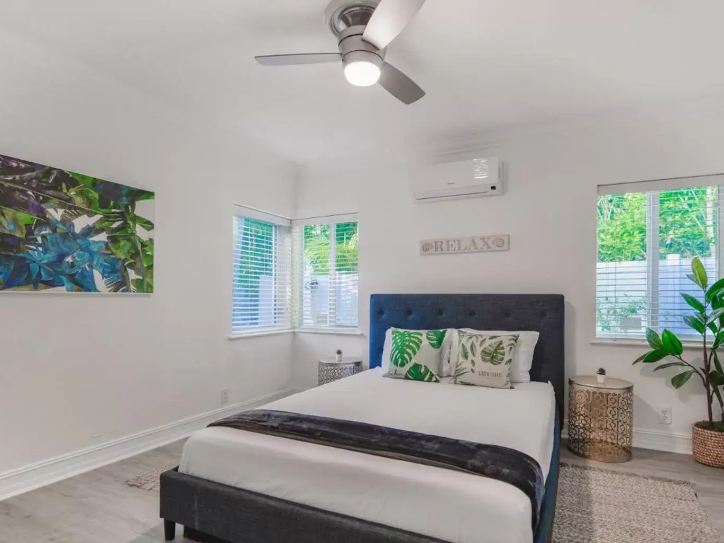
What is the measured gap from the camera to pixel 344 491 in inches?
62.5

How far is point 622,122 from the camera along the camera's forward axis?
3.26 m

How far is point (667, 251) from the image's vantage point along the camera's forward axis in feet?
10.3

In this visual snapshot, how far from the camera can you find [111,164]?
3.04 m

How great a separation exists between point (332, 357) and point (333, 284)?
79cm

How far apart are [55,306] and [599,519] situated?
11.0ft

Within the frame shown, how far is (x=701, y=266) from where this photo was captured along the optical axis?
2.74 metres

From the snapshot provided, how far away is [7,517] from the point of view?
2.20m

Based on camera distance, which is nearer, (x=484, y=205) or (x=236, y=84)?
(x=236, y=84)

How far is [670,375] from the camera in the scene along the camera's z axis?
300 cm

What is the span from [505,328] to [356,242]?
5.90ft

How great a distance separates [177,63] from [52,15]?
61 cm

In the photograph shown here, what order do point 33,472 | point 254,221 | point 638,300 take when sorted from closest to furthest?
point 33,472 < point 638,300 < point 254,221

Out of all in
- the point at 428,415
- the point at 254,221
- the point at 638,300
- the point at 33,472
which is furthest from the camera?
the point at 254,221

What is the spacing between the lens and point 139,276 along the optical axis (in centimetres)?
314

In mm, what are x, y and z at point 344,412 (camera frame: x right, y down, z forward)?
(-87, 753, 2211)

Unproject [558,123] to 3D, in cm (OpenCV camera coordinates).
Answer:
(161, -119, 344)

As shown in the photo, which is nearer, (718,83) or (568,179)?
(718,83)

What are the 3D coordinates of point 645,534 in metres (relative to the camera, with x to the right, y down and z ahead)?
(1.37, 1.27, 1.89)

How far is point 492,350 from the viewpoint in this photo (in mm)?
2957

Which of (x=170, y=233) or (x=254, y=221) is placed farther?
(x=254, y=221)

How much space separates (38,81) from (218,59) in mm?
1052

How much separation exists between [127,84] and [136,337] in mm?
1751
